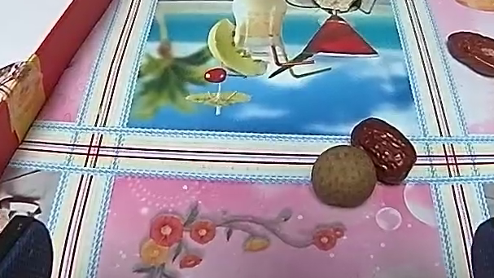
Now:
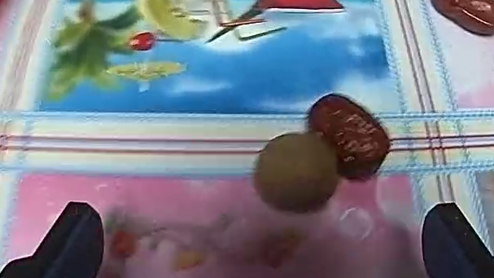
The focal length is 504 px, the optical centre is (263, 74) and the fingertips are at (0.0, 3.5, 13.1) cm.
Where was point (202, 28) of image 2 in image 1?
[263, 66]
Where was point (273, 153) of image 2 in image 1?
[323, 162]
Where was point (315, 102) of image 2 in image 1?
[357, 124]
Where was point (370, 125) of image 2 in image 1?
[401, 142]
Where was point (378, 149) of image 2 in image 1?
[406, 160]
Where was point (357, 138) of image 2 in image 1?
[390, 150]
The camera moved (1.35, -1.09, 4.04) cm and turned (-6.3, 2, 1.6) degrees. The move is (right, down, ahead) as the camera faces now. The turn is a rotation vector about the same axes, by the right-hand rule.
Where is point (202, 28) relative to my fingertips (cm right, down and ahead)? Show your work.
Same point in image 1: (263, 66)
Lens distortion: small
Without the rotation = (263, 66) rotated by (6.3, -2, -1.6) degrees = (244, 10)
Disparity in x = 244 - 202 = 42 px
Pixels from centre = 244 - 263 = -19 px
Depth = (focal length * move right - pixels from centre * move ahead) / disparity = (504 * 1.35 - (-19) * 4.04) / 42 = (680.4 - (-76.76)) / 42 = 757.16 / 42 = 18.0 cm
Right of the camera = (x - centre x) * depth / focal length = (202 - 263) * 18.0 / 504 = -2.2 cm
Down from the camera = (y - centre y) * depth / focal length = (28 - 74) * 18.0 / 504 = -1.6 cm
From the fingertips = (right, down, depth) - fingertips = (-2.2, -1.6, 18.0) - (0.0, 3.5, 13.1) = (-2.2, -5.1, 4.9) cm
Between the fingers? no
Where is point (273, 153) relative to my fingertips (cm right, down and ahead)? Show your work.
Same point in image 1: (323, 162)
Lens distortion: small
Without the rotation = (323, 162) rotated by (6.3, -2, -1.6) degrees = (306, 104)
Disparity in y = 104 - 153 = -49 px
Pixels from centre = 104 - 74 = 30 px
Depth = (focal length * move down - pixels from centre * move ahead) / disparity = (504 * (-1.09) - 30 * 4.04) / (-49) = (-549.36 - 121.2) / (-49) = -670.56 / (-49) = 13.7 cm
Right of the camera = (x - centre x) * depth / focal length = (273 - 263) * 13.7 / 504 = 0.3 cm
Down from the camera = (y - centre y) * depth / focal length = (153 - 74) * 13.7 / 504 = 2.1 cm
From the fingertips = (right, down, depth) - fingertips = (0.3, 2.1, 13.7) - (0.0, 3.5, 13.1) = (0.3, -1.4, 0.6) cm
Between the fingers? maybe
